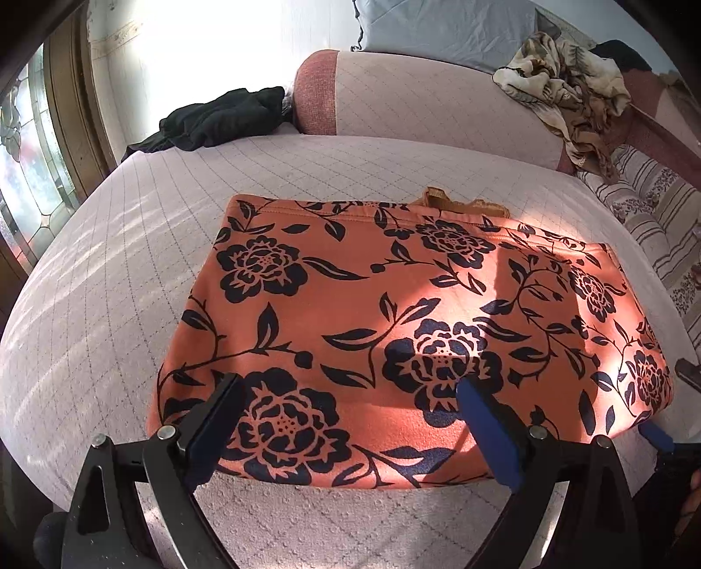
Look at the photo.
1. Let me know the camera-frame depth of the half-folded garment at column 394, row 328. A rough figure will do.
I'd estimate 7 inches.
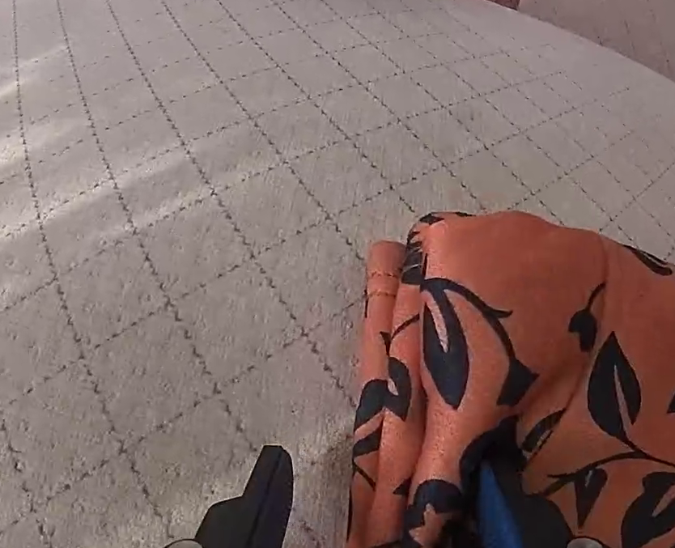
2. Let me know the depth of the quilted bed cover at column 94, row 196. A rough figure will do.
I'd estimate 7 inches.
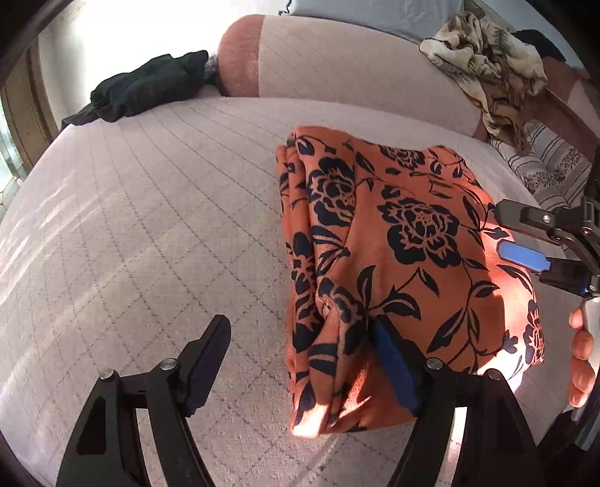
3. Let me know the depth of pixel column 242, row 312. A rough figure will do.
I'd estimate 6 inches.
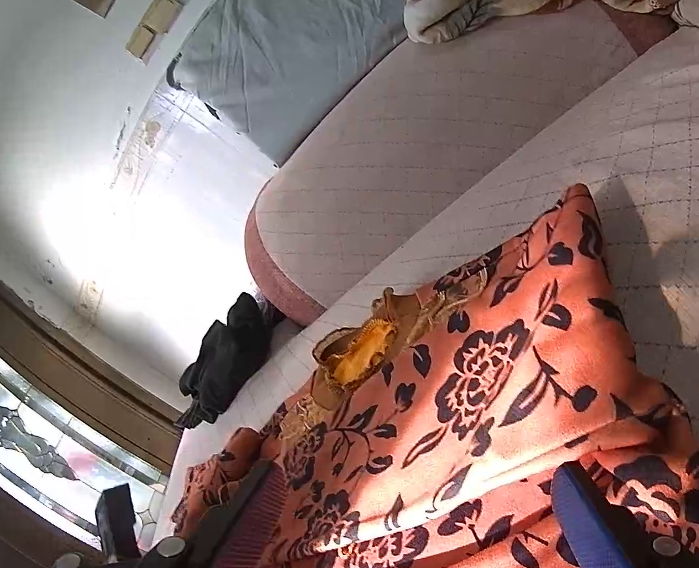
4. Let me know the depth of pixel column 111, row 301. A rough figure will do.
I'd estimate 46 inches.
